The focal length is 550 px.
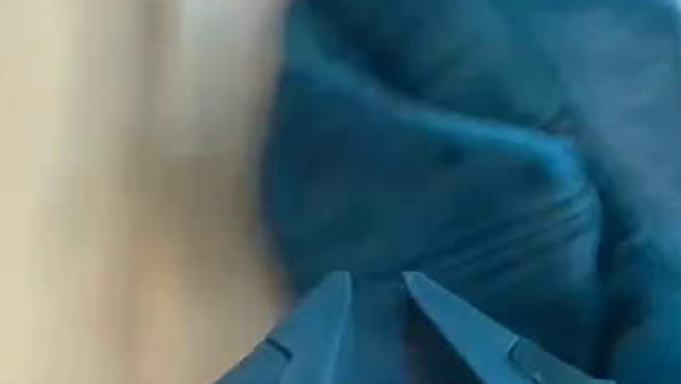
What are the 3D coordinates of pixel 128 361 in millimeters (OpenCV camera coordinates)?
(-60, 48, 150)

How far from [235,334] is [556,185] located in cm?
10.1

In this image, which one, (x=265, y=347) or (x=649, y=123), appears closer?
(x=265, y=347)

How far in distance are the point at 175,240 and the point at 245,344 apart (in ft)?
0.127

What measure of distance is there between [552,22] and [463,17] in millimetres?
57

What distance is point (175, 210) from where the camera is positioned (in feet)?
0.562

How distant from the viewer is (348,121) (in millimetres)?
171

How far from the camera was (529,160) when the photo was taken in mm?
155

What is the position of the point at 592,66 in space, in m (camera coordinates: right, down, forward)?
(0.103, -0.051, 0.225)

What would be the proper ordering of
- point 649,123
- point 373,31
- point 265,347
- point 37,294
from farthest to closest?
1. point 649,123
2. point 373,31
3. point 37,294
4. point 265,347

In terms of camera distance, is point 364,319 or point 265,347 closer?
point 265,347

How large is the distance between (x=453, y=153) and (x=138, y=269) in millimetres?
100

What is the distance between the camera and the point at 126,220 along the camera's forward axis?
0.166 m

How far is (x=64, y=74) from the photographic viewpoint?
0.180 m

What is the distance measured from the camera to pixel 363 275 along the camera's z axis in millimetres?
160

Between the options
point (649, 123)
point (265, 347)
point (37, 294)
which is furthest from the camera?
point (649, 123)

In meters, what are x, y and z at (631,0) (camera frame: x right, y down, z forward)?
(0.123, -0.081, 0.232)

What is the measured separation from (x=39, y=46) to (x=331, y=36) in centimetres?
9.9

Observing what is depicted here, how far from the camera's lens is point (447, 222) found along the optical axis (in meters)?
0.158

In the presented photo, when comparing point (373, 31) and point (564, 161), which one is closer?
point (564, 161)

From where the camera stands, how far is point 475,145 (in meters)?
0.160

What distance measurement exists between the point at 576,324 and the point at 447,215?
0.046m

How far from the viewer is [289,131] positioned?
0.174 meters
